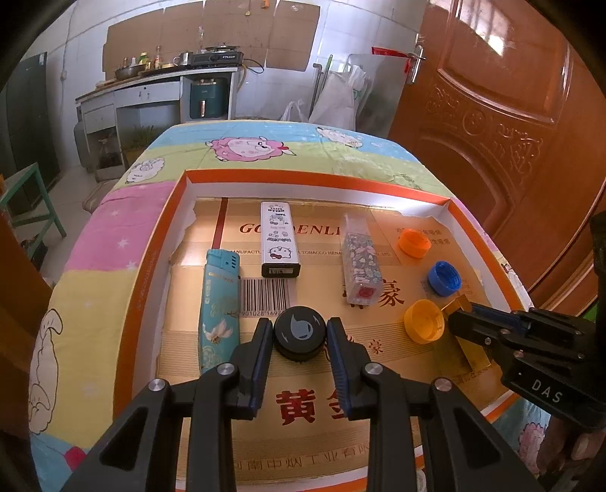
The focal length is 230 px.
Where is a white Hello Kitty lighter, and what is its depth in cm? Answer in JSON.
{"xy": [279, 240], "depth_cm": 16.1}
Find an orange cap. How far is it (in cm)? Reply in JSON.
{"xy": [415, 243], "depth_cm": 19.6}
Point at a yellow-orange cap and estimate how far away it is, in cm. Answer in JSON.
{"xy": [423, 321], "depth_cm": 13.9}
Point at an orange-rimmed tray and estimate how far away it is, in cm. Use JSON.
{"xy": [311, 180], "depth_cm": 20.8}
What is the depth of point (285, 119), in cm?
100.5
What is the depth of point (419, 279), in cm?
17.8
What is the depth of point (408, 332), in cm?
14.0
